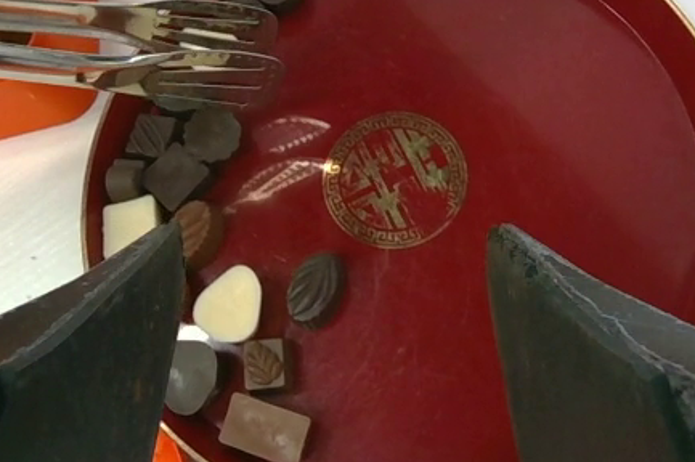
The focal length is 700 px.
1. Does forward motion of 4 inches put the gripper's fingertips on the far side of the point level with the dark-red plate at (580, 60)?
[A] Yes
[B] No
B
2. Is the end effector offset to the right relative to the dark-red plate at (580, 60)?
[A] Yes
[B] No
B
